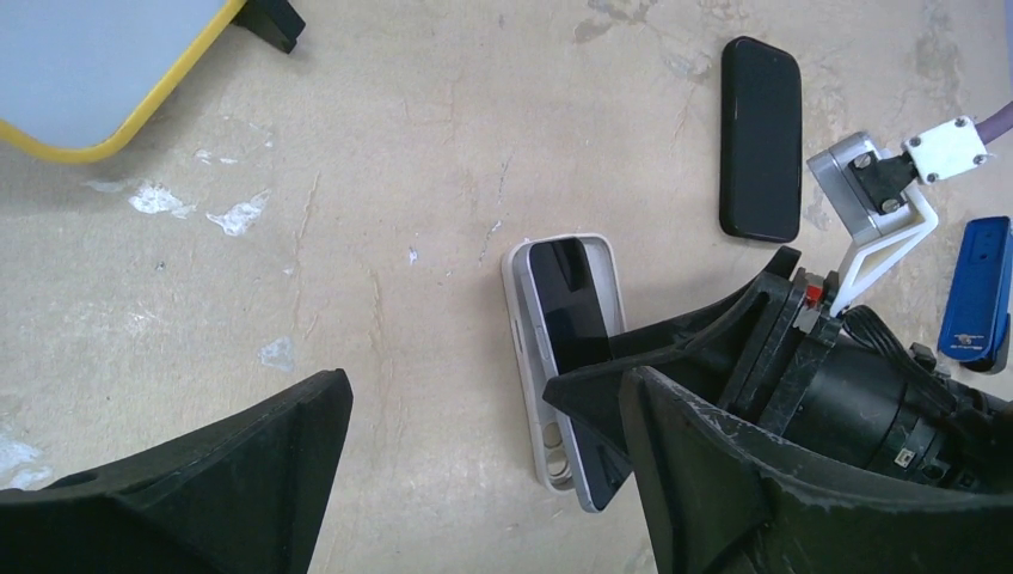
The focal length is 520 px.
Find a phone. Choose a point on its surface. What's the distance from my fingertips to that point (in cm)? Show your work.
Where the fingertips would meet: at (487, 379), depth ~ 14.8 cm
Phone: at (761, 78), depth ~ 38.8 cm
Ahead = object depth - fingertip depth = 38.8 - 14.8 = 24.0 cm
Right of the fingertips ~ 19.6 cm
Down from the fingertips ~ -18.7 cm
Straight-line distance = sqrt(ahead**2 + right**2 + down**2) = sqrt(24.0**2 + 19.6**2 + (-18.7)**2) = 36.2 cm
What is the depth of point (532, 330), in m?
0.293
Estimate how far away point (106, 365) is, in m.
0.225
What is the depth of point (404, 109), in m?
0.285
